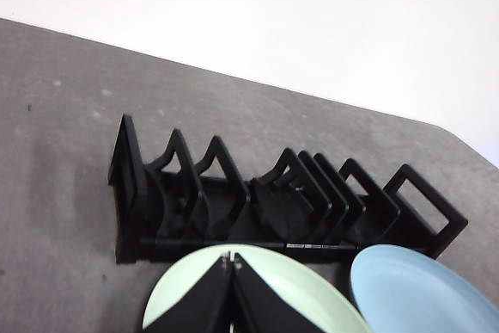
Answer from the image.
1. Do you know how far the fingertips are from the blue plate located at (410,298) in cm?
37.3 centimetres.
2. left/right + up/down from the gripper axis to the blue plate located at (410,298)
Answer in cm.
19.8 centimetres to the right / 19.5 centimetres down.
